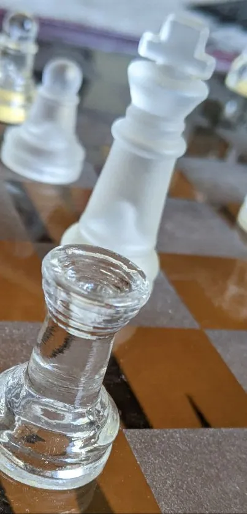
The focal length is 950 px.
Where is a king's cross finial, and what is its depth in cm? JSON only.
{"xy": [180, 46], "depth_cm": 21.1}
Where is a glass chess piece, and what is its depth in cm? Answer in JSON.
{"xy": [148, 143], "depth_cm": 21.9}
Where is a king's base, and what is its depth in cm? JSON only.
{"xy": [138, 260], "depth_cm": 22.7}
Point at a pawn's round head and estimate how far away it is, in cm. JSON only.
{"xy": [62, 77], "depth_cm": 27.2}
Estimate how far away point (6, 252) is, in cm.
22.6
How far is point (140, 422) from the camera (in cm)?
18.4
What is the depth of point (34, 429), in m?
0.166
